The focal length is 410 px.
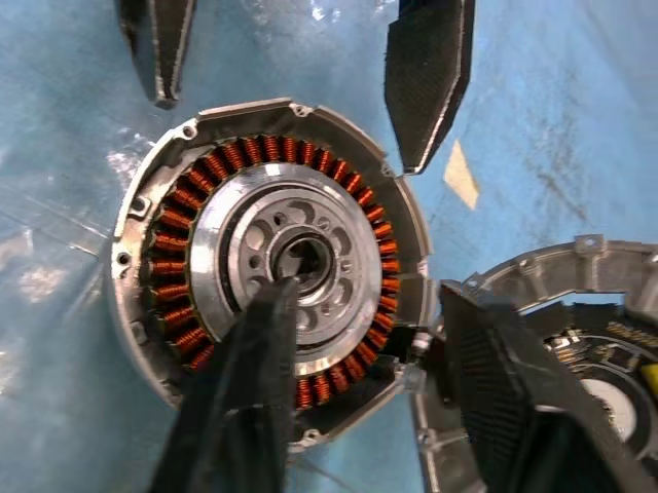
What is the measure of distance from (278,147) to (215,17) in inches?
2.57

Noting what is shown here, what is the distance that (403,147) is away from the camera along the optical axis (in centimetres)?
11.9

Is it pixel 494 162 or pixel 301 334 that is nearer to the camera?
pixel 301 334

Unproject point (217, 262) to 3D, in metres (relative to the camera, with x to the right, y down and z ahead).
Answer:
(-0.026, 0.004, 0.098)

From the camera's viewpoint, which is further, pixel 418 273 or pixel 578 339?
pixel 418 273

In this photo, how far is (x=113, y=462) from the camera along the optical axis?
0.345ft

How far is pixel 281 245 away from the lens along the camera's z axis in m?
0.107

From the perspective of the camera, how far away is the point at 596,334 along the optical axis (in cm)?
10.2

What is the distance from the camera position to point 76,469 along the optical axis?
101 millimetres

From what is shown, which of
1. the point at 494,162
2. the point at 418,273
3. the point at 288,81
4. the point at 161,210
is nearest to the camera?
the point at 161,210

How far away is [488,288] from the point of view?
4.70 inches

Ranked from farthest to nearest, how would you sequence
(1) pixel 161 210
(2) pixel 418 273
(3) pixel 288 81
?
(3) pixel 288 81
(2) pixel 418 273
(1) pixel 161 210

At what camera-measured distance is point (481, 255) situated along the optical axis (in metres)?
0.198

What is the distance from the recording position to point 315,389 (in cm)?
10.9

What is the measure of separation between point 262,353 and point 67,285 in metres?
0.071

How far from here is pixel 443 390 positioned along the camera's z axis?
0.109 m

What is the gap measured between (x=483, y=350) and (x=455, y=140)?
156 millimetres

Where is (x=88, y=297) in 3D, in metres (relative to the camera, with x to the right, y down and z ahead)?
(-0.064, 0.014, 0.109)

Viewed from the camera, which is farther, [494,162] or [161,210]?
[494,162]

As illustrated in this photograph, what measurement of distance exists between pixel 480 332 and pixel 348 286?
0.047 meters

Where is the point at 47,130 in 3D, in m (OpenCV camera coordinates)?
(-0.076, -0.032, 0.109)

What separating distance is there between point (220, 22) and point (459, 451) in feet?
0.509
